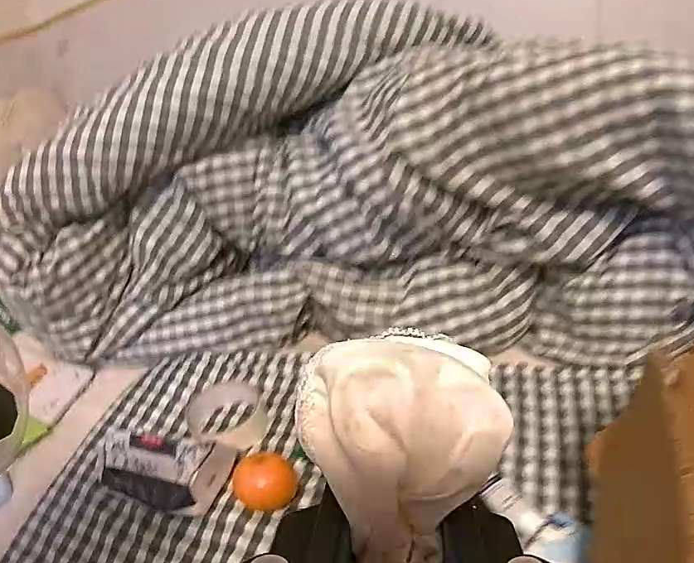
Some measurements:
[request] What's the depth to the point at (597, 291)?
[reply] Around 46.5 centimeters.
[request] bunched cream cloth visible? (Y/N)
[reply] Y.
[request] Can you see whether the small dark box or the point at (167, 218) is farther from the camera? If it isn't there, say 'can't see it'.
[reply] The point at (167, 218).
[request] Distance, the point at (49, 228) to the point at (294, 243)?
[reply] Around 28.6 centimeters.
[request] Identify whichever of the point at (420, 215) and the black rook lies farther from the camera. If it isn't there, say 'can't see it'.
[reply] can't see it
